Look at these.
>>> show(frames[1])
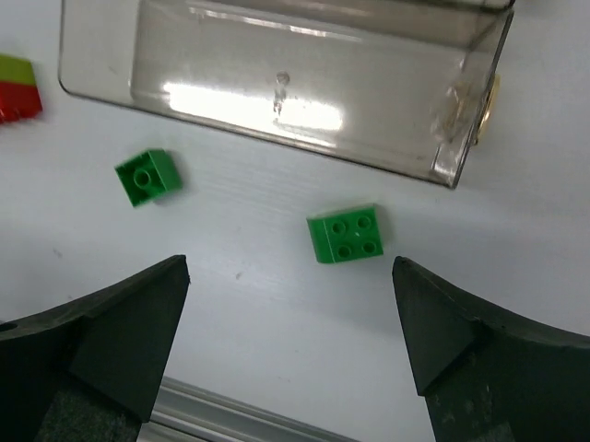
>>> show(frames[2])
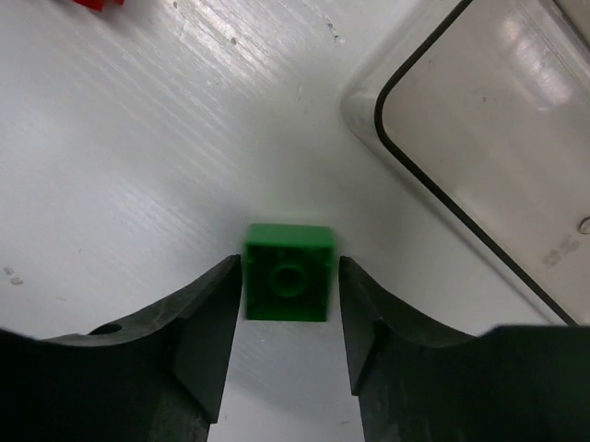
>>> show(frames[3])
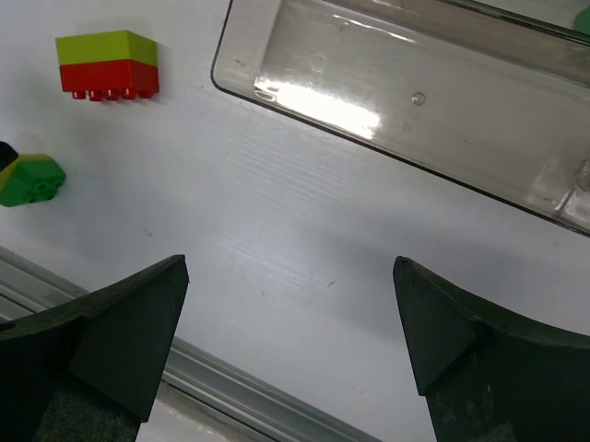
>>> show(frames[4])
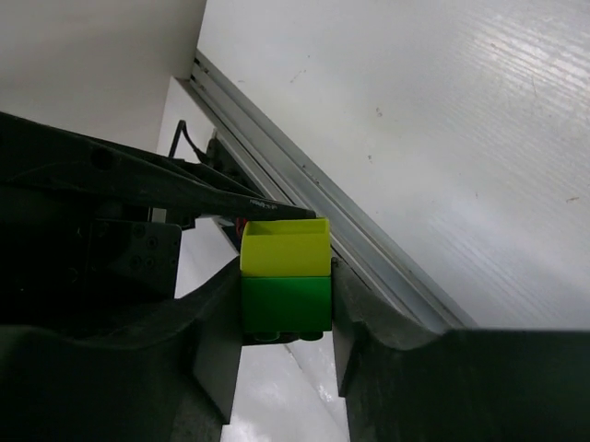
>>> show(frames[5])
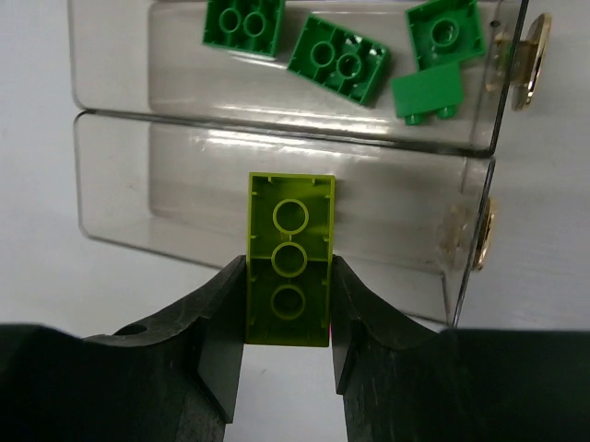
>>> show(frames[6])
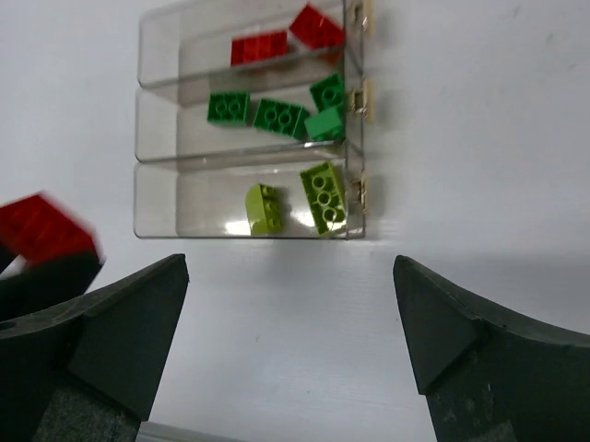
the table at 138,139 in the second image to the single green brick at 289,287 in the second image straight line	7.8 centimeters
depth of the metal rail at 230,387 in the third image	32.1 centimeters
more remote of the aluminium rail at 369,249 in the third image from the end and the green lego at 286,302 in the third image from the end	the aluminium rail
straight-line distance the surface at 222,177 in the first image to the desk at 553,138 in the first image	21.3 centimeters
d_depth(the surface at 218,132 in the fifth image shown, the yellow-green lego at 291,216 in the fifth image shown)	11.6 centimeters
